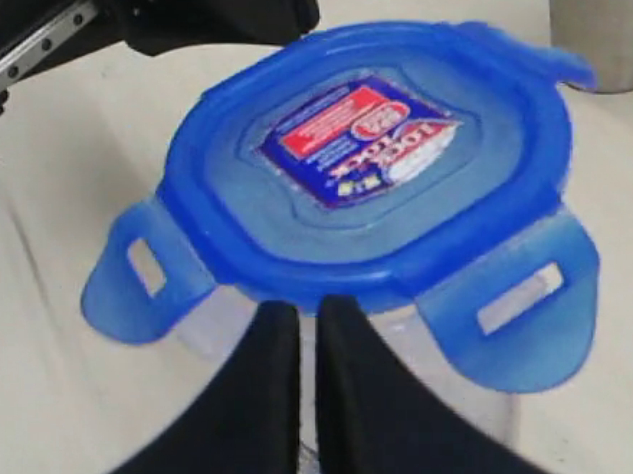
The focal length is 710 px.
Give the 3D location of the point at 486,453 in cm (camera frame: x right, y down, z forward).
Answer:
(1.6, 2.1, 7.2)

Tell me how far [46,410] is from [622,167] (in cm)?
30.7

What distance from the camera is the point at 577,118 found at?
40.3 centimetres

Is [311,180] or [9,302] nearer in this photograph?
[311,180]

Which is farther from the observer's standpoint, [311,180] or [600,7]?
[600,7]

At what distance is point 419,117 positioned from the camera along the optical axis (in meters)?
0.14

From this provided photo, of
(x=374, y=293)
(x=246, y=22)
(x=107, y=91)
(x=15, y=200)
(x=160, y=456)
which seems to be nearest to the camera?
(x=160, y=456)

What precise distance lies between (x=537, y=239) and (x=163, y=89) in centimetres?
41.1

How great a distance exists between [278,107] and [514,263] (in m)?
0.06

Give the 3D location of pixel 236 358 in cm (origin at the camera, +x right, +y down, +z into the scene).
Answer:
(-1.1, 1.6, 9.4)

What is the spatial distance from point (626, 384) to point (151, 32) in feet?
0.74

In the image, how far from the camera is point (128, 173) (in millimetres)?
435

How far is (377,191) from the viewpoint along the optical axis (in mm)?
127

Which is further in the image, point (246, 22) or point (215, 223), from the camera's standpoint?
point (246, 22)

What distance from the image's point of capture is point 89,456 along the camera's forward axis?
1.020ft

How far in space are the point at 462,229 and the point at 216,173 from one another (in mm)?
48

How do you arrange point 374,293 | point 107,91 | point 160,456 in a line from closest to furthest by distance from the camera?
point 160,456 < point 374,293 < point 107,91

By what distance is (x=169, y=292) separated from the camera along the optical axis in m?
0.12

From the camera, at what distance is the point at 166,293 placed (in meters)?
0.12

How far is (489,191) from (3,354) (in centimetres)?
30.4

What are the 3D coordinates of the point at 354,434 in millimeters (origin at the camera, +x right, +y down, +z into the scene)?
(4, 20, 76)

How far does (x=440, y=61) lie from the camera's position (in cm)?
15.1

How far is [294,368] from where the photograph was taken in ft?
0.31
